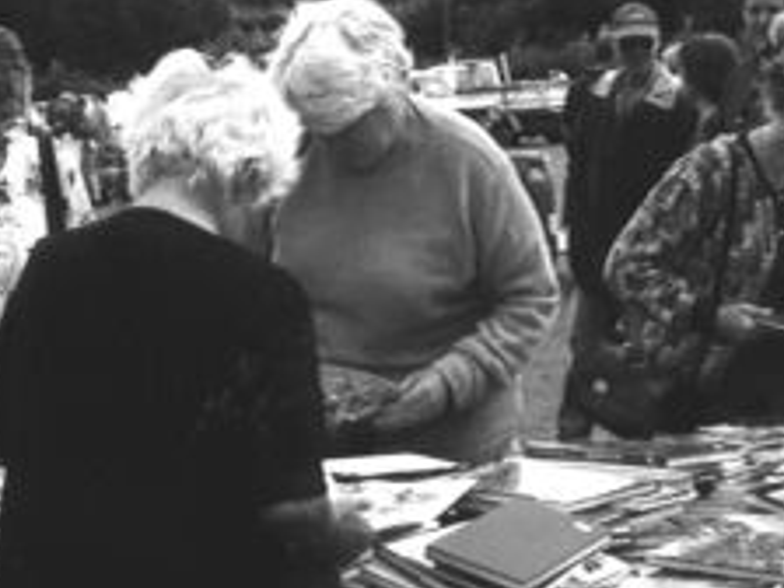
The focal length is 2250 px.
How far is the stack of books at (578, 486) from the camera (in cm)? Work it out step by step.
Edge pixels: (482, 481), (694, 494)
Actual size ≈ 31.4 cm
Size in the image = √((694 − 482)² + (494 − 481)²) = 212 px
Distance from the camera = focal length × actual size ÷ size in the image = 2250 × 31.4 ÷ 212 = 333.3 cm
